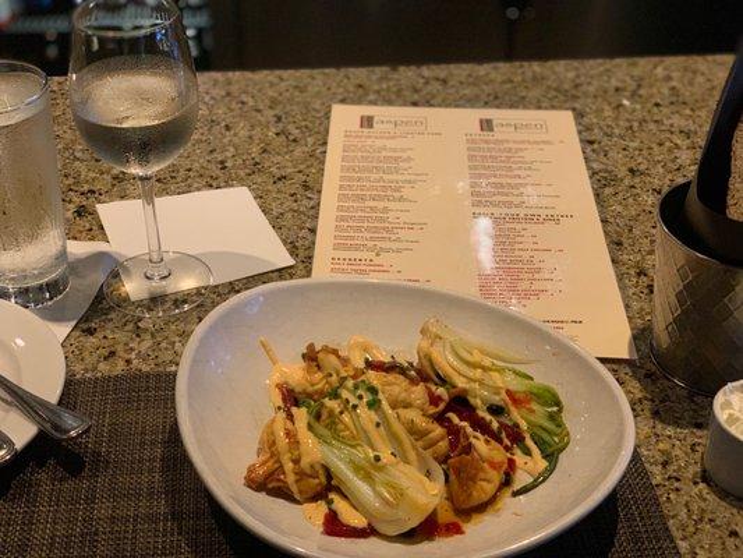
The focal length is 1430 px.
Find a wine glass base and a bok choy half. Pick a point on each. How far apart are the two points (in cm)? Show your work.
Wine glass base: at (161, 290), depth ≈ 88.3 cm
Bok choy half: at (496, 388), depth ≈ 77.6 cm
Gap across the image ≈ 20.5 cm
Depth gap = 88.3 - 77.6 = 10.7 cm
Distance = sqrt(gap across the image^2 + depth gap^2) = sqrt(20.5^2 + 10.7^2) = 23.1 cm
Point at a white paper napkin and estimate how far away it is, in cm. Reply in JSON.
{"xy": [202, 232], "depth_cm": 94.0}
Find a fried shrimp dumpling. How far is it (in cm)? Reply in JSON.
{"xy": [283, 463], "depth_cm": 73.0}
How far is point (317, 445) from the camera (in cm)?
73.4
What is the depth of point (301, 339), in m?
0.819
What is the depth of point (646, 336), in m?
0.854
